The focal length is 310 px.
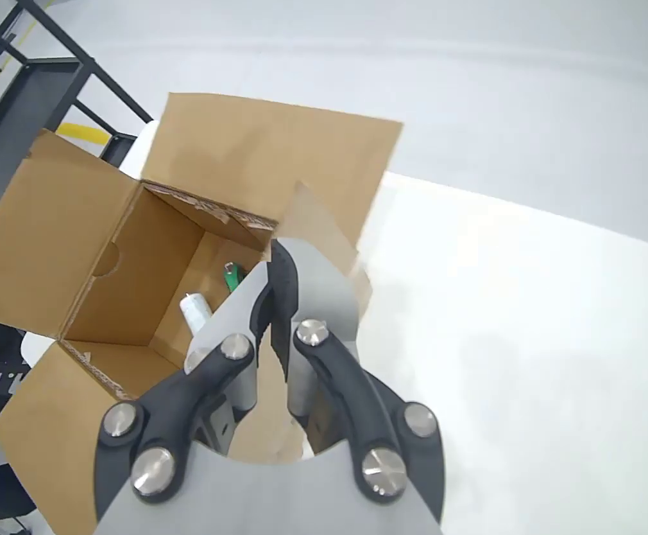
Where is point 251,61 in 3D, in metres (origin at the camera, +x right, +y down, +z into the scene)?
(-0.387, -1.102, 1.537)

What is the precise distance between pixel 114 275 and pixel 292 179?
0.281 meters

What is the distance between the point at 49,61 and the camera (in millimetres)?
643

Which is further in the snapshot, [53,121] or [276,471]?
[53,121]

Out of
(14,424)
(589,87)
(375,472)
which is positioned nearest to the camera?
(375,472)

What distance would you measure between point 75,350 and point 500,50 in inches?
65.45

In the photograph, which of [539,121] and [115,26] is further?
[115,26]

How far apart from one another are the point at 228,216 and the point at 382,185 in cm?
23.3

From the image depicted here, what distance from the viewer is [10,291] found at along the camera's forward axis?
1.011 ft

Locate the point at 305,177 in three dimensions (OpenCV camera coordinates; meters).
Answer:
(-0.019, -0.084, 0.295)

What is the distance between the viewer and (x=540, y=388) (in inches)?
14.04

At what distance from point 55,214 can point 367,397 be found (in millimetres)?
422

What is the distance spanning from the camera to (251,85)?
58.36 inches

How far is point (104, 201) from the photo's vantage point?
353mm

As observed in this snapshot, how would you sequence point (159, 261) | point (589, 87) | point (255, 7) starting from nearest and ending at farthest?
point (159, 261), point (589, 87), point (255, 7)

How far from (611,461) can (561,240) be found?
0.756ft

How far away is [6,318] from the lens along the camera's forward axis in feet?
1.015

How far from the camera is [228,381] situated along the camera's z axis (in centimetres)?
7.5

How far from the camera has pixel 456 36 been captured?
128.4 cm

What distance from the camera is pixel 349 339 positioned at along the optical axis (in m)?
0.091

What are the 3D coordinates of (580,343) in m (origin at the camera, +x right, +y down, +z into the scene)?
(0.274, 0.083, 0.355)

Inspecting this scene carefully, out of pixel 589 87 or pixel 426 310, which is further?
pixel 589 87

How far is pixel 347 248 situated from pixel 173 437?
22.9 centimetres
